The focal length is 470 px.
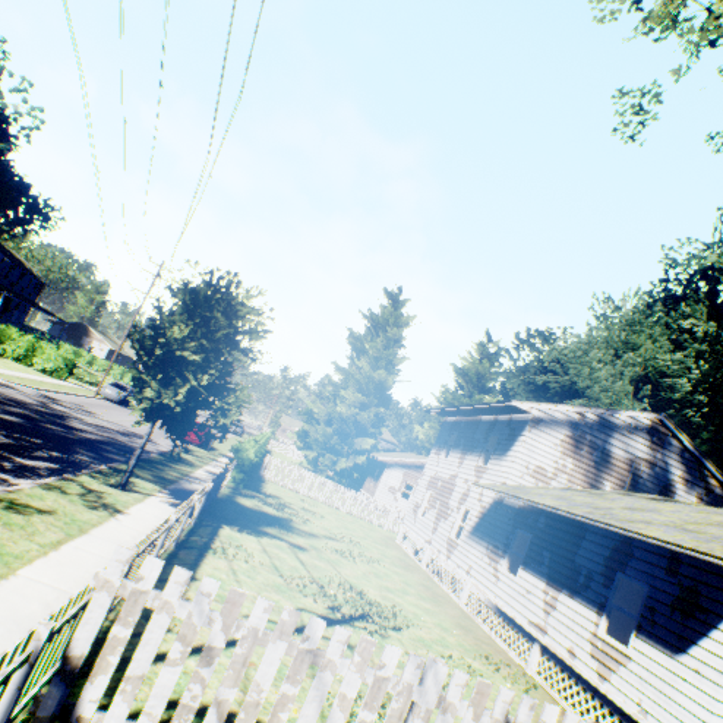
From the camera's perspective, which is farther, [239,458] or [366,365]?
[366,365]

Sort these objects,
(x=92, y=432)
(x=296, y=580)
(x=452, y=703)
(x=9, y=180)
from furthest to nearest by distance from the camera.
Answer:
(x=9, y=180)
(x=92, y=432)
(x=296, y=580)
(x=452, y=703)

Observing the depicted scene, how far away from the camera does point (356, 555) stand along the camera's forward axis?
61.3 ft

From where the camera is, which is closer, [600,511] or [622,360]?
[600,511]

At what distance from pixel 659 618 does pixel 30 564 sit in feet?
39.6

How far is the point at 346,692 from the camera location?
4.60 metres

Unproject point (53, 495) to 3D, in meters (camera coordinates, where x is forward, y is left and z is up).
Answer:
(10.73, 7.12, -3.15)

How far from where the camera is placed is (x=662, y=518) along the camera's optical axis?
1163 cm

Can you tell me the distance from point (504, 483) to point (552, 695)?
7940mm

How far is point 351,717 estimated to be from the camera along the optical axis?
6.62 meters

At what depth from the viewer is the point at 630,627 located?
18205mm

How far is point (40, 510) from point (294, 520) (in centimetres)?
1244

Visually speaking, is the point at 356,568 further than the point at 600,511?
Yes

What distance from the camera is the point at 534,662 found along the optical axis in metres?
12.4

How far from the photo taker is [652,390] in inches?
1368

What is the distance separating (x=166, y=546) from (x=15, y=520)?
2.76 metres

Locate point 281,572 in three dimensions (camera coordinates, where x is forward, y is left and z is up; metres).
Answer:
(12.33, 2.15, -5.80)

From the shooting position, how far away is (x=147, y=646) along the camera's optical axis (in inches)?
172

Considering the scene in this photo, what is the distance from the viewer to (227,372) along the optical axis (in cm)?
1460

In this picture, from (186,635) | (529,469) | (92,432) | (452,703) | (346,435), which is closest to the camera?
(186,635)

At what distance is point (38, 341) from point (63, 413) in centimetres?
2036

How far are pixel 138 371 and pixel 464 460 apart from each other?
613 inches

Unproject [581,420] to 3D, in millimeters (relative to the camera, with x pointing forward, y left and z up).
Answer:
(19062, -9115, -2533)
